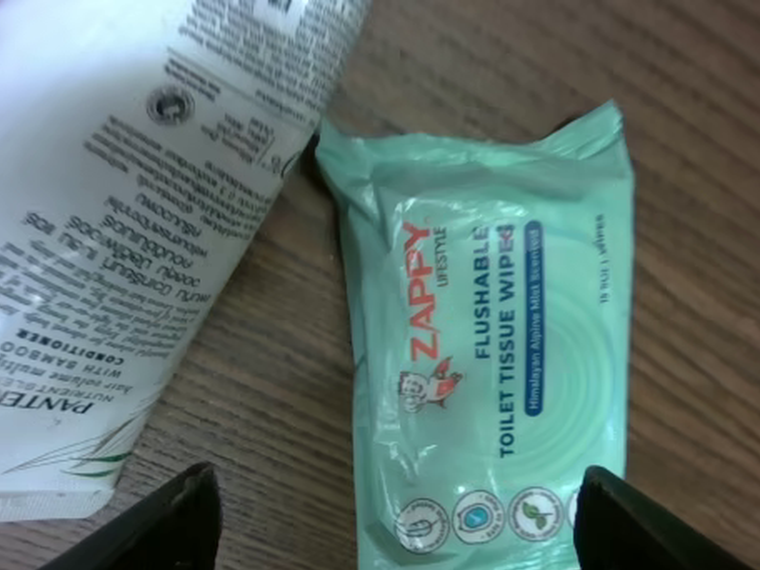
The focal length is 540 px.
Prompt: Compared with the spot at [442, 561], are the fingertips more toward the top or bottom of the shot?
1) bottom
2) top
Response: 2

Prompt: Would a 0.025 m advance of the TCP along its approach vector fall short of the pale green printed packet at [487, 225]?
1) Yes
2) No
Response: 1

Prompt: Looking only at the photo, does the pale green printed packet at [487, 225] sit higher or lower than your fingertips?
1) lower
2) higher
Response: 2

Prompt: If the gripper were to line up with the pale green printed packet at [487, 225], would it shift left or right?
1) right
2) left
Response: 1

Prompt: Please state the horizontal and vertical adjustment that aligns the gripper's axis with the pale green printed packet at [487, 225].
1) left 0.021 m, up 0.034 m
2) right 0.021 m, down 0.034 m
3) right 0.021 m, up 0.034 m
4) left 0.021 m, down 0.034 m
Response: 3

